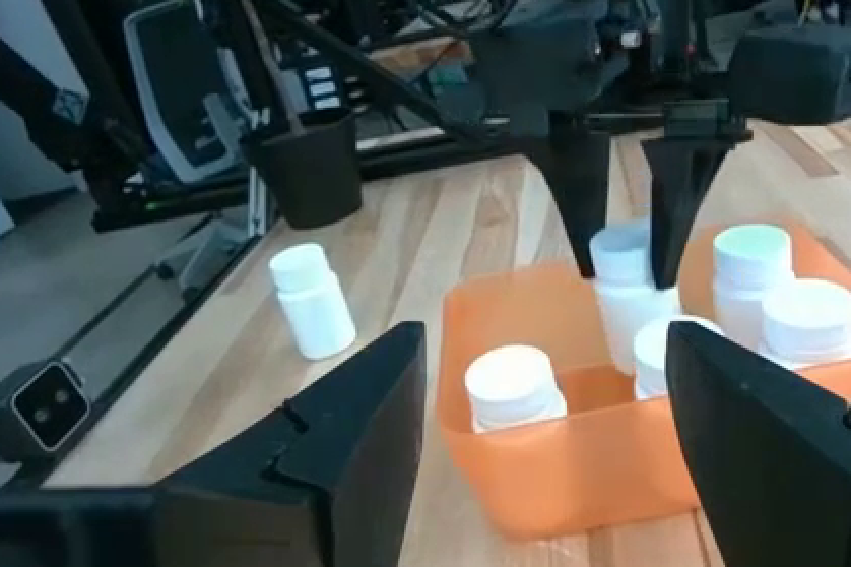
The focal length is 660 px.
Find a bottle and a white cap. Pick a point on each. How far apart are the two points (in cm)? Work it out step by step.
Bottle: pixel (309, 291), depth ≈ 42.8 cm
White cap: pixel (752, 246), depth ≈ 28.0 cm
Gap in the image plane ≈ 23.2 cm
Depth gap = 42.8 - 28.0 = 14.8 cm
Distance = √(gap in the image plane² + depth gap²) = √(23.2² + 14.8²) = 27.5 cm
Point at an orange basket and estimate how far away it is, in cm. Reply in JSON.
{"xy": [575, 472], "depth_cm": 25.4}
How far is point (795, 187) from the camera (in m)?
0.52
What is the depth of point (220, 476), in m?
0.06
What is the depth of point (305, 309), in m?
0.43
